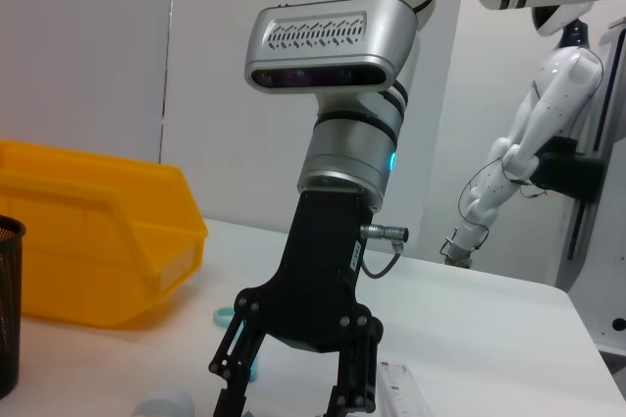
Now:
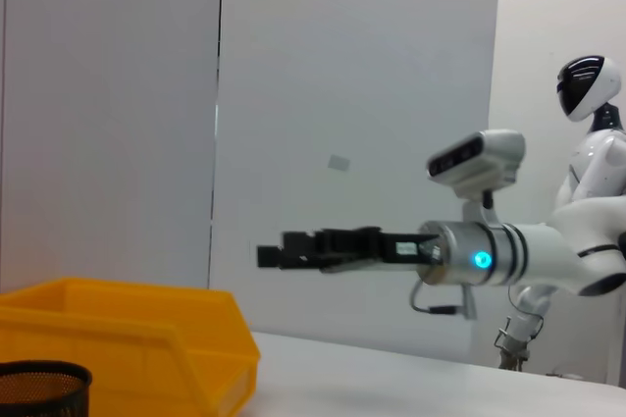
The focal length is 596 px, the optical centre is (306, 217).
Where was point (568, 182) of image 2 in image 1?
[529, 98]
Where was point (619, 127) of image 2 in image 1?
[586, 44]
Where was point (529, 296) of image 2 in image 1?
[478, 208]
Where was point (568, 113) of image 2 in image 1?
[538, 27]
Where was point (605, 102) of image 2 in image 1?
[576, 18]
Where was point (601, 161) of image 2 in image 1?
[564, 78]
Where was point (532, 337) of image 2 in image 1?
[476, 247]
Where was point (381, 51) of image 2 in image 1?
out of view
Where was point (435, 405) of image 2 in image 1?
[376, 291]
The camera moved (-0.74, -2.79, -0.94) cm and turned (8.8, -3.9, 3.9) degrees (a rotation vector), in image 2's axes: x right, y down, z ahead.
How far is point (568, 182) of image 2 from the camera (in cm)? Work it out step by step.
In image 1: (529, 98)
Lens distortion: small
Corrected for the turn = (529, 98) rotated by (-8.8, 3.9, -3.9) degrees = (566, 173)
Shift in y = 173 - 182 = -9 px, too small to triangulate
Depth ≈ 212.6 cm
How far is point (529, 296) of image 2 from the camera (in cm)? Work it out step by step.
In image 1: (478, 208)
Lens distortion: small
Corrected for the turn = (478, 208) rotated by (-8.8, 3.9, -3.9) degrees = (527, 287)
Shift in y = 287 - 296 = -9 px, too small to triangulate
Depth ≈ 195.8 cm
